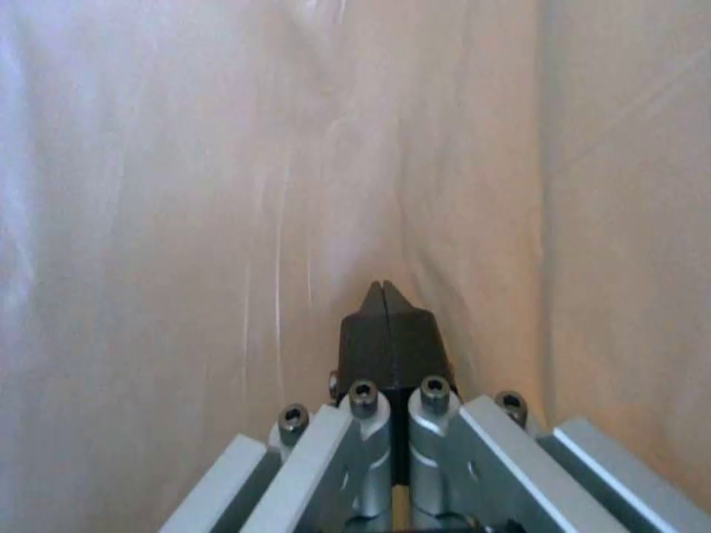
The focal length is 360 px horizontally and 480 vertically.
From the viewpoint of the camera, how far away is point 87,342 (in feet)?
0.58

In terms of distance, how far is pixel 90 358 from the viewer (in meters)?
0.18
